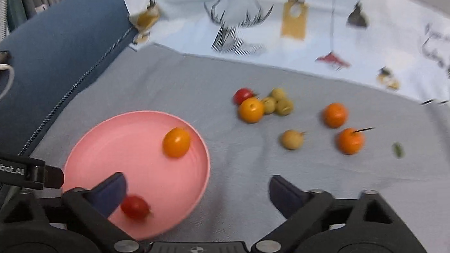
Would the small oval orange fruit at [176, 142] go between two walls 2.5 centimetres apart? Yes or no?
No

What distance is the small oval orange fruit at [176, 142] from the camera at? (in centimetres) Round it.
31

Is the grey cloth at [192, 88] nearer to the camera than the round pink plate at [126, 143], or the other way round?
round pink plate

